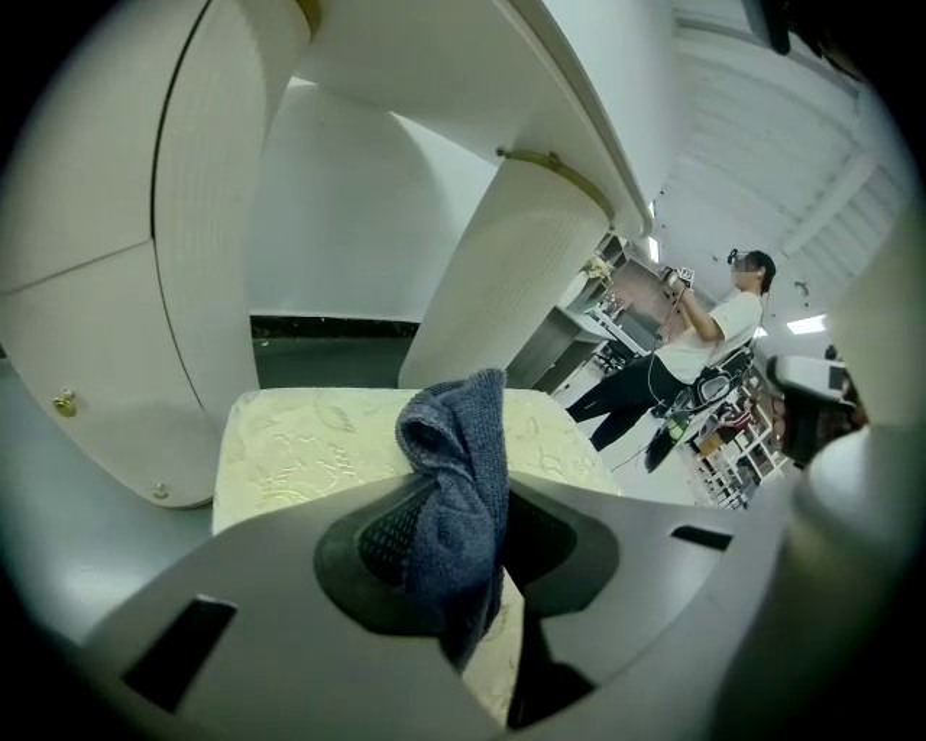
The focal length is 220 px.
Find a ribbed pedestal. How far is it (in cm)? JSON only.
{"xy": [507, 282], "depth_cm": 41.5}
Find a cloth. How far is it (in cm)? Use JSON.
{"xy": [457, 468], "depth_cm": 8.3}
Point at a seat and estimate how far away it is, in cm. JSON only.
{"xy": [297, 443], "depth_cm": 10.1}
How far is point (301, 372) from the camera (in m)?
0.604
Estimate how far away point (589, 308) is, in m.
1.572
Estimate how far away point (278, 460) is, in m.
0.090
